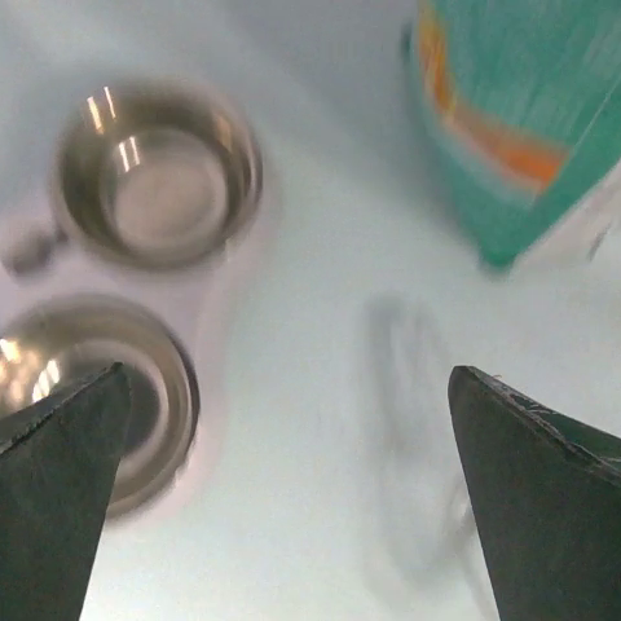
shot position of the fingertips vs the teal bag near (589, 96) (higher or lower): lower
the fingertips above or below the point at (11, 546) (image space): above
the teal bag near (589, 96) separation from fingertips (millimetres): 183
